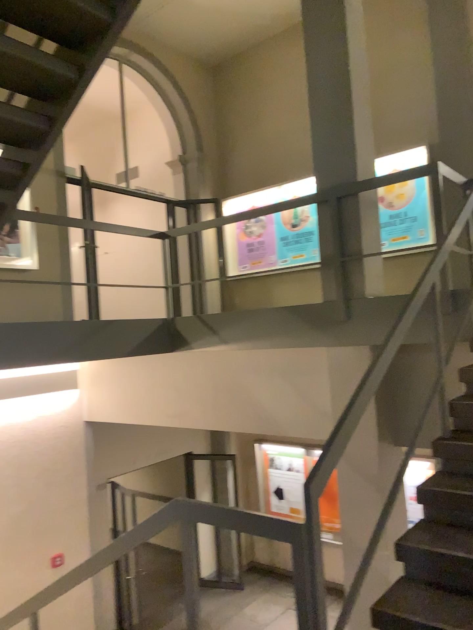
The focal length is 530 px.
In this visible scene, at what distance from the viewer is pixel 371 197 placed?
4.09 metres

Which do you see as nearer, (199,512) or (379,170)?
(199,512)

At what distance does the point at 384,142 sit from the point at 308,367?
6.40 feet

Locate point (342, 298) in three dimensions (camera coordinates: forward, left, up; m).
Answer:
(4.18, -0.85, 0.08)

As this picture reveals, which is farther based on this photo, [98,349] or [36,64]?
[98,349]

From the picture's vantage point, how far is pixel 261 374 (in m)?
4.82

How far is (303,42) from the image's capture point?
13.9ft

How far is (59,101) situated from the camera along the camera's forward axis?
2.66 meters

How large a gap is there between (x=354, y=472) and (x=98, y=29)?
10.9 feet

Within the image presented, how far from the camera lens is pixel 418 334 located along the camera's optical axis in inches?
149

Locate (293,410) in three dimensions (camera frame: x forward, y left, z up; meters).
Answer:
(4.77, -0.52, -0.93)

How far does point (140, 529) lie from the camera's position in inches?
88.9

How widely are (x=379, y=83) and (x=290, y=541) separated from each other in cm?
372

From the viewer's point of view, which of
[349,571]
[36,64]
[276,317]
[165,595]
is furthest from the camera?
[276,317]

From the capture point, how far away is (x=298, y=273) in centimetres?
428

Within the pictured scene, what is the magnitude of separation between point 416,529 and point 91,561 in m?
1.49

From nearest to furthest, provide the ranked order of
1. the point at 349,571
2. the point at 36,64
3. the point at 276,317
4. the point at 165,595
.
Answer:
the point at 165,595 < the point at 36,64 < the point at 349,571 < the point at 276,317

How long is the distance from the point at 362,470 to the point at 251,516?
85.2 inches

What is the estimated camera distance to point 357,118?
4.15 meters

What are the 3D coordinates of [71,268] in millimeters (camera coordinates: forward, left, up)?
(4461, 1393, 339)

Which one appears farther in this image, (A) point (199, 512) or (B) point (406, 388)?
(B) point (406, 388)

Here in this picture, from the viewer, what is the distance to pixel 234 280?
4629mm

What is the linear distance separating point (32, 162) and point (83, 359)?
2.09 meters
